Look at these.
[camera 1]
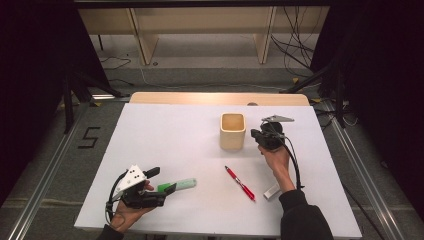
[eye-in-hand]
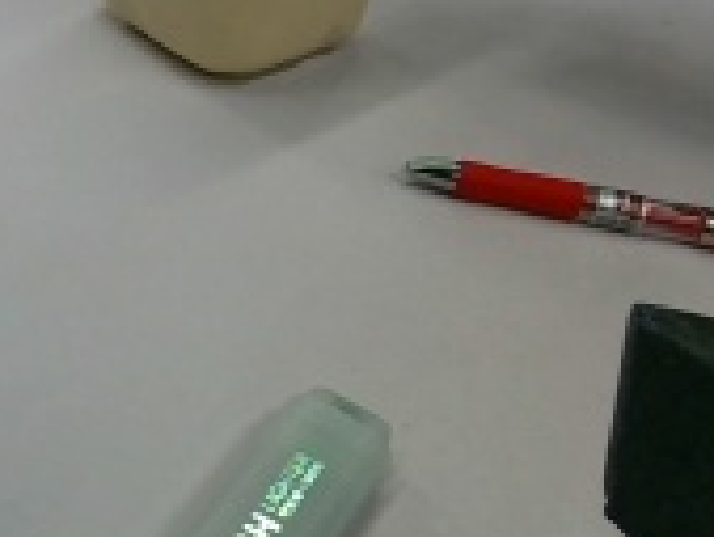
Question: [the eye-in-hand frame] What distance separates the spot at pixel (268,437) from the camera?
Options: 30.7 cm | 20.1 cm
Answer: 20.1 cm

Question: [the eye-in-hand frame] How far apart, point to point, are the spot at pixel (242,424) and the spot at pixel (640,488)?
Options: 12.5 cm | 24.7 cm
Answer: 12.5 cm

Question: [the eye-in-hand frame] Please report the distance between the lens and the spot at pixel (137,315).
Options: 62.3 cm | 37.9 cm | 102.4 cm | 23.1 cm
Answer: 23.1 cm

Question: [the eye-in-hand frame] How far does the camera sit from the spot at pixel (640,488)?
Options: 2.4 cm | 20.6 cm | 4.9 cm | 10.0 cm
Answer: 10.0 cm

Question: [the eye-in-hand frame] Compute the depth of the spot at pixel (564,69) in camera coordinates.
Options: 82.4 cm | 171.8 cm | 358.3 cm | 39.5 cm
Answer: 39.5 cm

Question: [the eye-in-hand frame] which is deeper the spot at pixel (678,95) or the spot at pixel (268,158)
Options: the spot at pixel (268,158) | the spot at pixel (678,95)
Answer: the spot at pixel (678,95)

